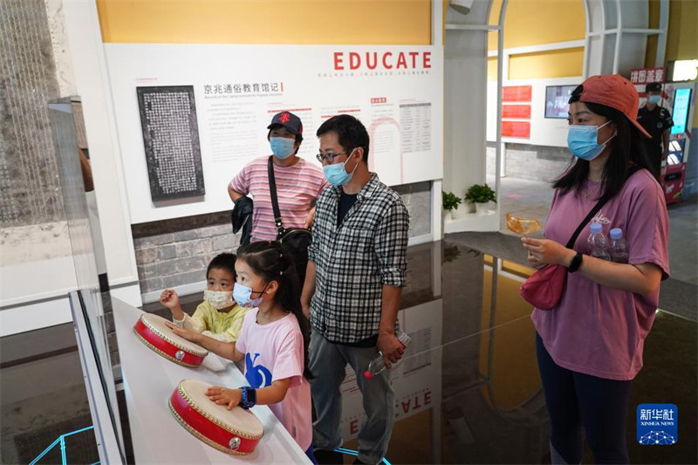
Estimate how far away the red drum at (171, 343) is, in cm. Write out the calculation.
Endpoints: (138, 318), (199, 365)
True size ≈ 20.0 cm
Size in the image = sqrt((199 - 138)^2 + (365 - 318)^2) = 77 px
Focal length ≈ 490 px
Depth = focal length * true size / size in the image = 490 * 20.0 / 77 = 127.3 cm
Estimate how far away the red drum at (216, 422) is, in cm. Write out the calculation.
Endpoints: (172, 392), (257, 446)
True size ≈ 20.9 cm
Size in the image = sqrt((257 - 172)^2 + (446 - 392)^2) = 101 px
Depth = focal length * true size / size in the image = 490 * 20.9 / 101 = 101.4 cm
